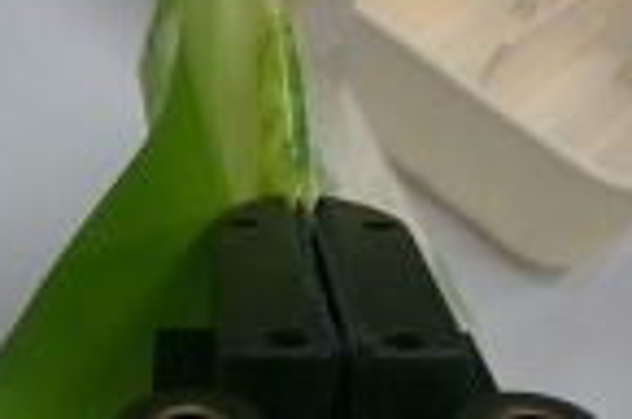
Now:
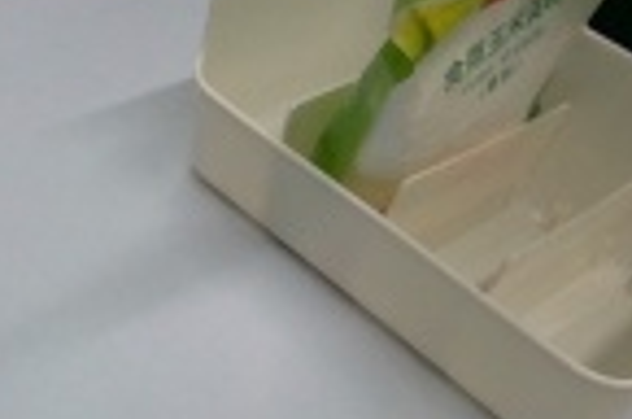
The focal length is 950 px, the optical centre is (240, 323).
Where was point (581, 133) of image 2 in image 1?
out of view
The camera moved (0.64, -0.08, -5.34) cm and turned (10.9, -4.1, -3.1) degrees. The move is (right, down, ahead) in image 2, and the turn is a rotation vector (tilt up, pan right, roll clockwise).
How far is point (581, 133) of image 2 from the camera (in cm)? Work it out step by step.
Match in image 1: out of view, so can't triangulate
Depth ≈ 42.3 cm
